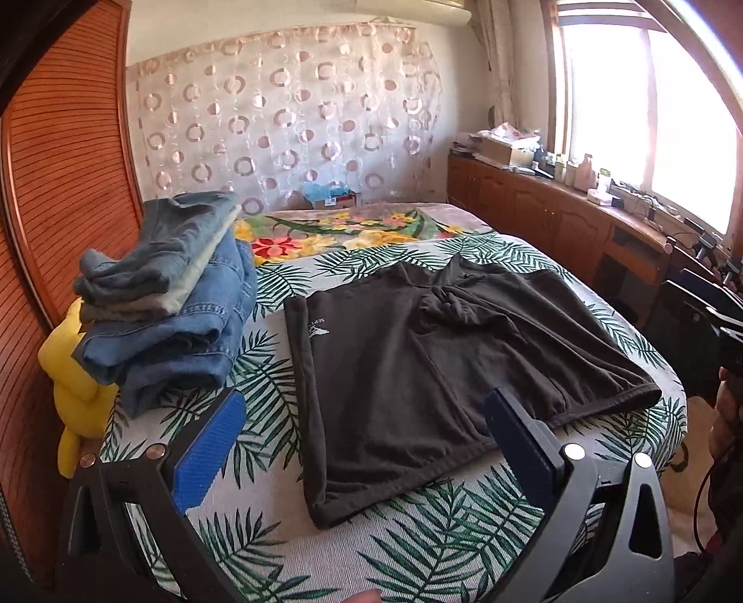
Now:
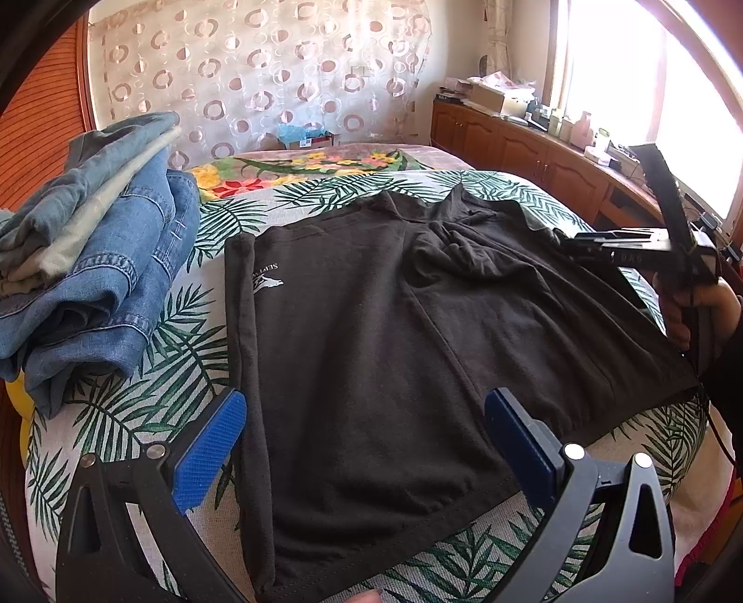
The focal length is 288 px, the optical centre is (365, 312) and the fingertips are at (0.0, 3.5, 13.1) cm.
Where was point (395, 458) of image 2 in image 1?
[401, 433]
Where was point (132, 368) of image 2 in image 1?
[222, 383]
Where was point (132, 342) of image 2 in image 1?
[226, 364]
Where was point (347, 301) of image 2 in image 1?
[371, 343]
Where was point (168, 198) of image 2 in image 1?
[241, 266]
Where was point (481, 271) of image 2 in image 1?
[465, 321]
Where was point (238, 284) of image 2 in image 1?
[298, 330]
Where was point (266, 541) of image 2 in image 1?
[321, 477]
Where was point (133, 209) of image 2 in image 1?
[223, 274]
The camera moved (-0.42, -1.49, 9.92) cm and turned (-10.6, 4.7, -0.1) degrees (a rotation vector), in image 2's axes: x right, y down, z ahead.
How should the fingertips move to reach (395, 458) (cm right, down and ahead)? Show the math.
Match in image 1: (401, 433)
Lens distortion: significant, but it mostly cancels in the depth
With the camera's turn undone = (401, 433) rotated by (10.6, -4.7, 0.1) degrees = (376, 374)
Parallax in y = 374 - 458 = -84 px
Pixels from centre = 374 - 312 = 62 px
Depth = (focal length * move down - pixels from centre * move ahead) / parallax = (288 * (-1.49) - 62 * 9.92) / (-84) = (-429.12 - 615.04) / (-84) = -1044.16 / (-84) = 12.4 cm
Right of the camera ~ 1.4 cm
Down from the camera ~ 6.9 cm
Offset = (right, down, depth) - fingertips = (1.4, 6.9, 12.4) - (0.0, 3.5, 13.1) = (1.4, 3.4, -0.7) cm
Between the fingers? no
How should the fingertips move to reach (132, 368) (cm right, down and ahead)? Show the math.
Match in image 1: (222, 383)
Lens distortion: too large to triangulate
Depth ~ 13.4 cm
Right of the camera ~ -14.6 cm
Down from the camera ~ 3.5 cm
Offset = (right, down, depth) - fingertips = (-14.6, 3.5, 13.4) - (0.0, 3.5, 13.1) = (-14.6, 0.0, 0.3) cm
Between the fingers? no
